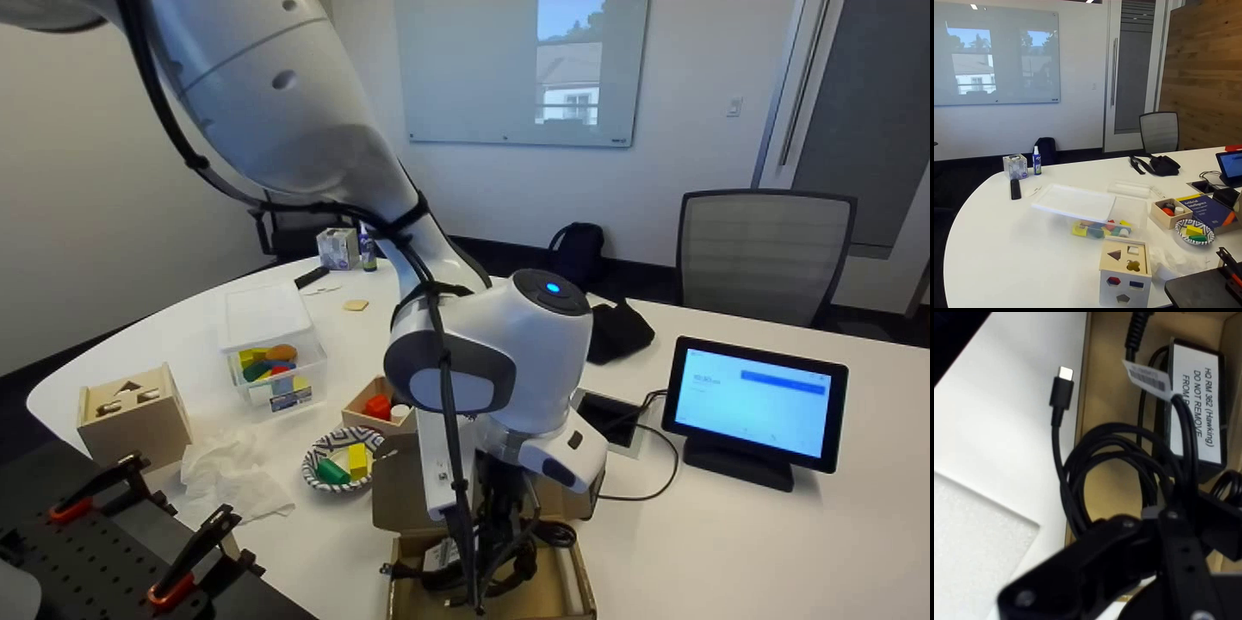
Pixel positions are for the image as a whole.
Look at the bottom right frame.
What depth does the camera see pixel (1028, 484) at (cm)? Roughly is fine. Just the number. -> 30
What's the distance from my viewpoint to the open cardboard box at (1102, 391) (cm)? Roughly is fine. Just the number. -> 28
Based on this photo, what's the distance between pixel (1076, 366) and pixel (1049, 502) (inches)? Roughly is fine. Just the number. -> 5
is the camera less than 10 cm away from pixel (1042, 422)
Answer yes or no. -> No.
